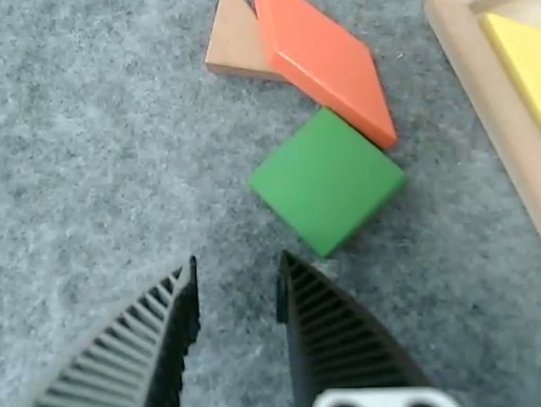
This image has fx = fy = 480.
direct distance the surface at <234, 237>–the surface at <257, 49>: 0.062 m.
larger camera distance the surface at <463, 346> or the surface at <146, 80>: The surface at <146, 80>.
depth to the surface at <234, 237>: 0.151 m.
nearest to cam (the surface at <400, 374>|the surface at <320, 146>): The surface at <400, 374>.
depth to the surface at <238, 116>: 0.158 m.
the surface at <257, 49> depth value: 0.156 m.
the surface at <400, 374> → the surface at <146, 80> length: 0.123 m.
